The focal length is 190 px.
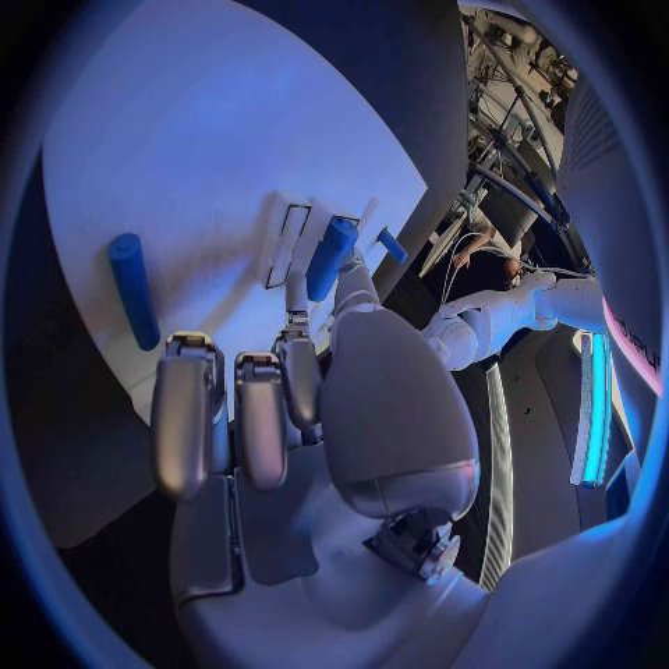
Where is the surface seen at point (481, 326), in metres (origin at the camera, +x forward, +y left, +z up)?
(0.303, -0.304, 0.011)

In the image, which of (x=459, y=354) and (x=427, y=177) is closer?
(x=427, y=177)

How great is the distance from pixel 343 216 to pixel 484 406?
2604 millimetres

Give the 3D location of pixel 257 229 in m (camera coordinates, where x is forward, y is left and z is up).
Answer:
(0.105, 0.045, 0.052)

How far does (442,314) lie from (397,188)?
21.3 centimetres

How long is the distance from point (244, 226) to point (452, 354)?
341 millimetres

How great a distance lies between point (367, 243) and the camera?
22.1cm

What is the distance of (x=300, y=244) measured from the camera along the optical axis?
0.126m

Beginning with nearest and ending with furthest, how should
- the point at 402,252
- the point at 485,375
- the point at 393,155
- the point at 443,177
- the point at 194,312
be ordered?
the point at 194,312, the point at 393,155, the point at 402,252, the point at 443,177, the point at 485,375

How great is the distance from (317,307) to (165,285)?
197mm

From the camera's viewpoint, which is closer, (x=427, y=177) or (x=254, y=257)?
(x=254, y=257)

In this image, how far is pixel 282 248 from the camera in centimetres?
11.8

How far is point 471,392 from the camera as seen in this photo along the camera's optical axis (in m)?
1.702

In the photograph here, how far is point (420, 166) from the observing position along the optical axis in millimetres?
194

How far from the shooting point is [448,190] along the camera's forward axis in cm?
36.0

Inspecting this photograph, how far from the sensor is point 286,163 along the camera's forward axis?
88 mm

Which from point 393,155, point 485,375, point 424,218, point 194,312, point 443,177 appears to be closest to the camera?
point 194,312

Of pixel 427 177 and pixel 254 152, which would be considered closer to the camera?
pixel 254 152

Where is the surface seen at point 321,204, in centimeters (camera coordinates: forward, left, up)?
(11.6, 0.6, 7.1)

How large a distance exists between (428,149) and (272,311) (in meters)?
0.254

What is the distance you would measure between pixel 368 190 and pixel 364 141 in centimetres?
4.8

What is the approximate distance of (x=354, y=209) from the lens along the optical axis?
16.5cm

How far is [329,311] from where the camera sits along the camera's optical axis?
0.987 ft
